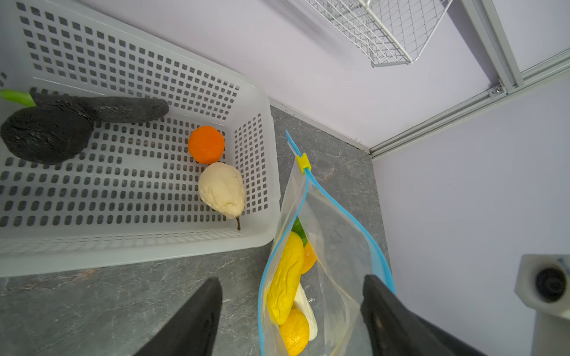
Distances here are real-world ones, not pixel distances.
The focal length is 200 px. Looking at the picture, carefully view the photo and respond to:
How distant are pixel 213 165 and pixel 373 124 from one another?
550mm

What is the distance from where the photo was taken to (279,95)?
53.9 centimetres

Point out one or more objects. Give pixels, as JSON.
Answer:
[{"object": "bright green stem", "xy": [17, 97]}]

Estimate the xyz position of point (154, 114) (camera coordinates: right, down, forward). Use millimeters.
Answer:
(-207, -88, 307)

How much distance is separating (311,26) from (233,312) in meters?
0.500

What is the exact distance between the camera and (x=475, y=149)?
554 millimetres

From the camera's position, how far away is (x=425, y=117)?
0.638 m

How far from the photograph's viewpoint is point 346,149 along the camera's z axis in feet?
2.176

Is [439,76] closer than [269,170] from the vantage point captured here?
No

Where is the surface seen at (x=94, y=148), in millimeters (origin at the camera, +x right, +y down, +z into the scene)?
(-275, -36, 283)

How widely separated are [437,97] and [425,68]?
0.413ft

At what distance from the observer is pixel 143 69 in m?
0.290

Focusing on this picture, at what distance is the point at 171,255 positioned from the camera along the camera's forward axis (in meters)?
0.207

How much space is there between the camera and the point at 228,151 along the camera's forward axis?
0.395m

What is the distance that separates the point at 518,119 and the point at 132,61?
0.822m

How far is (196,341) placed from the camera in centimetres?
7.3

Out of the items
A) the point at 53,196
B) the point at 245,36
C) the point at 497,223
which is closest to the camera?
the point at 53,196

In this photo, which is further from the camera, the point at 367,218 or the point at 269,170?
the point at 367,218
